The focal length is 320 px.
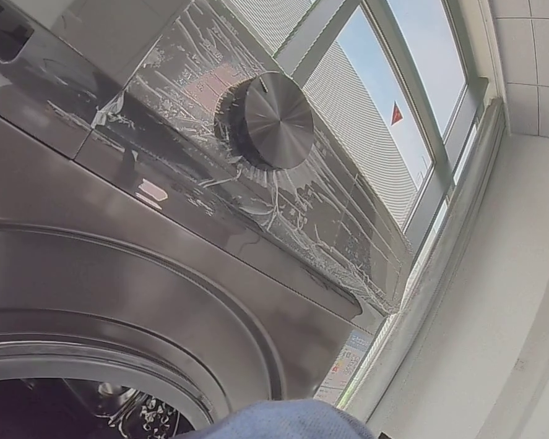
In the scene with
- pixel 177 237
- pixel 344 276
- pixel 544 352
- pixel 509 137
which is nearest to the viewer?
pixel 177 237

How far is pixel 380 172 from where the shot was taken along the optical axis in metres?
1.74

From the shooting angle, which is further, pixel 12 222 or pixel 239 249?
pixel 239 249

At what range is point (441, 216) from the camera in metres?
2.15

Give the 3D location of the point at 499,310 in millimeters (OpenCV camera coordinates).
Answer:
(1599, 614, 1927)

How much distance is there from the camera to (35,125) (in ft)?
0.38

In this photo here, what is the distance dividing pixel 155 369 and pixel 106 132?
0.15m

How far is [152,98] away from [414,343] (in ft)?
7.91

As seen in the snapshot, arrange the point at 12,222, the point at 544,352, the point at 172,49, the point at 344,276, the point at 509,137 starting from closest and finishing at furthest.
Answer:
the point at 12,222 → the point at 172,49 → the point at 344,276 → the point at 544,352 → the point at 509,137

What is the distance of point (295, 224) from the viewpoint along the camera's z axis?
222 millimetres

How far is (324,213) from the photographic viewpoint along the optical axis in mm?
245

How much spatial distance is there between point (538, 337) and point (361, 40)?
224.6 centimetres

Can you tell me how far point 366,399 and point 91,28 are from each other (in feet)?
7.51

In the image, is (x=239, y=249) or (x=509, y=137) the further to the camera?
(x=509, y=137)

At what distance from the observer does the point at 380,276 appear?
326 millimetres

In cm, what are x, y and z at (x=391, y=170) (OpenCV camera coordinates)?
(68.1, -29.0, 181.2)

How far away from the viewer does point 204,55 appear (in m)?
0.16

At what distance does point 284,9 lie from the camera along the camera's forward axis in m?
1.12

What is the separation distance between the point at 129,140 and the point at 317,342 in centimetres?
24.3

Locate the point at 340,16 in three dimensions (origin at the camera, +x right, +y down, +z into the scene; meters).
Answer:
(0.247, -0.771, 1.095)

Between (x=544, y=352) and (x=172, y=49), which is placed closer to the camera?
(x=172, y=49)

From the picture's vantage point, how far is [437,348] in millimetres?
2029

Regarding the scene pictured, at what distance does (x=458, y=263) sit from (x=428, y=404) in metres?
1.05
